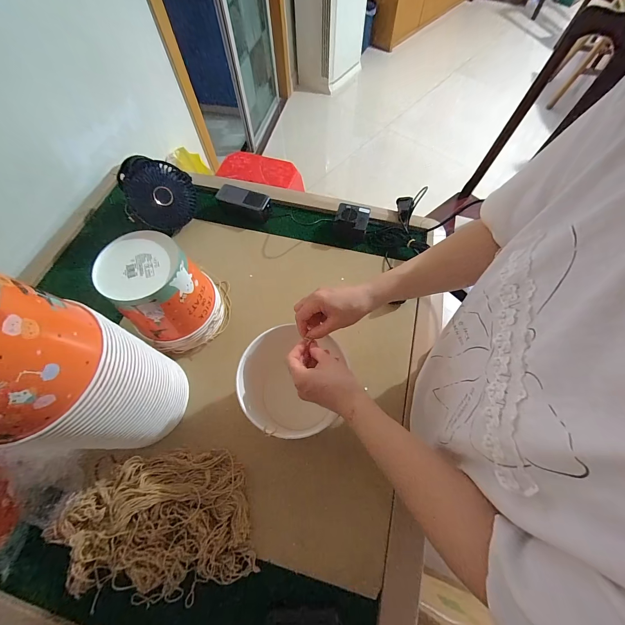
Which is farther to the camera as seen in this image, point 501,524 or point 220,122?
point 220,122

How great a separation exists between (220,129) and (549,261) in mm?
2335

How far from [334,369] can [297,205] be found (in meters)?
0.51

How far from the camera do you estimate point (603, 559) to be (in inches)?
6.04

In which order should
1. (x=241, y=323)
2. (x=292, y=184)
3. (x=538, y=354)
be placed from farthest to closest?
(x=292, y=184), (x=241, y=323), (x=538, y=354)

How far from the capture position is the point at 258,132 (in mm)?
2014

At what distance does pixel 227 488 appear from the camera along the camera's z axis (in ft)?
1.46

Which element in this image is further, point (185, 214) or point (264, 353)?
point (185, 214)

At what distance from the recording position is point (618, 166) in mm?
202

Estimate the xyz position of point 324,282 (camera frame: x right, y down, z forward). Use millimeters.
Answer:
(27, -70, 652)

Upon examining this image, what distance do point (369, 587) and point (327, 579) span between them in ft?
0.20

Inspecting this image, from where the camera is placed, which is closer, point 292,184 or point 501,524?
point 501,524

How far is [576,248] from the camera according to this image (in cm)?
21.4

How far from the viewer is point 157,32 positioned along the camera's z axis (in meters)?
1.10

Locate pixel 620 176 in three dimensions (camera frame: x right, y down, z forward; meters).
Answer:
(0.214, -0.094, 0.197)

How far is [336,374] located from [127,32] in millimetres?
1480

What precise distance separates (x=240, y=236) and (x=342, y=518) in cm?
59.7

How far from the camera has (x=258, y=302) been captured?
644mm

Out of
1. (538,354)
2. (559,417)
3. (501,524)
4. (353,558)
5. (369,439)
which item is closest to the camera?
(559,417)

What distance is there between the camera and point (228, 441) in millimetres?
488

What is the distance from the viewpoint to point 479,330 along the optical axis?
303 mm

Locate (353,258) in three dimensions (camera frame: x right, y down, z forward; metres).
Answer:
(0.096, -0.126, 0.664)

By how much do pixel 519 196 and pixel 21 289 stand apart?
0.52 metres
